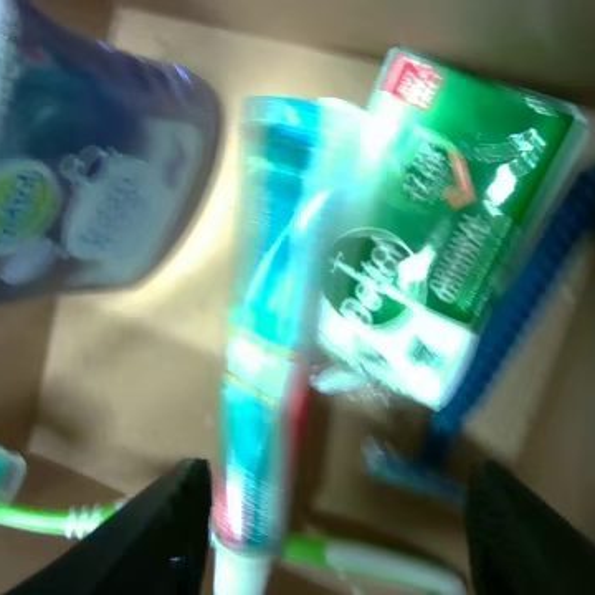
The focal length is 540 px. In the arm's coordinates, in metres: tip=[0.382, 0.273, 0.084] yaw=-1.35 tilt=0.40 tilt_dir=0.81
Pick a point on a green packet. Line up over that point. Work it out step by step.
Green packet: at (471, 142)
Spot straight below the gripper: (380, 394)
Gap right in the picture ≈ 0.023 m
Gap up in the picture ≈ 0.071 m
Picture right, in the arm's axes = (cos(yaw), sin(yaw)) = (cos(-1.35), sin(-1.35)) = (0.219, -0.976)
Picture up, in the arm's axes = (-sin(yaw), cos(yaw)) = (0.976, 0.219)
Move = gap right × picture right + gap up × picture up = 0.023 × (0.219, -0.976) + 0.071 × (0.976, 0.219) = (0.074, -0.007) m
Target = tip + move = (0.382, 0.273) + (0.074, -0.007) = (0.456, 0.266) m
Length of the move = √(0.074² + (-0.007)²) = 0.074 m
Lined up already (within 0.02 m)? 0.074 ≥ 0.02, so no
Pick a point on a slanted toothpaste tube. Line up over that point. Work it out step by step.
Slanted toothpaste tube: at (298, 129)
Spot straight below the gripper: (380, 394)
Gap right in the picture ≈ -0.014 m
Gap up in the picture ≈ 0.068 m
Picture right, in the arm's axes = (cos(yaw), sin(yaw)) = (cos(-1.35), sin(-1.35)) = (0.219, -0.976)
Picture up, in the arm's axes = (-sin(yaw), cos(yaw)) = (0.976, 0.219)
Move = gap right × picture right + gap up × picture up = -0.014 × (0.219, -0.976) + 0.068 × (0.976, 0.219) = (0.063, 0.029) m
Target = tip + move = (0.382, 0.273) + (0.063, 0.029) = (0.445, 0.302) m
Length of the move = √(0.063² + 0.029²) = 0.069 m
Lined up already (within 0.02 m)? 0.069 ≥ 0.02, so no
